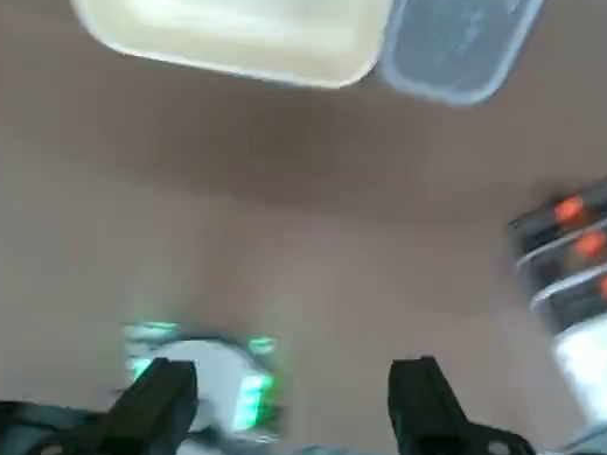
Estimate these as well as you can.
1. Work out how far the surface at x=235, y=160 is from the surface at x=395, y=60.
About 18.6cm apart.
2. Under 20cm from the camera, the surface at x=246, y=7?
no
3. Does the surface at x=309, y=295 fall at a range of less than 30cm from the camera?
no
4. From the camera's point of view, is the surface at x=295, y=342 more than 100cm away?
no
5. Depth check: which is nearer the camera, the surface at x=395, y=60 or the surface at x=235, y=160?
The surface at x=395, y=60, I think.
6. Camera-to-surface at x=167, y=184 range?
I'd say 49.2cm.
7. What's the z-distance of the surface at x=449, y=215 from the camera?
49.7cm.
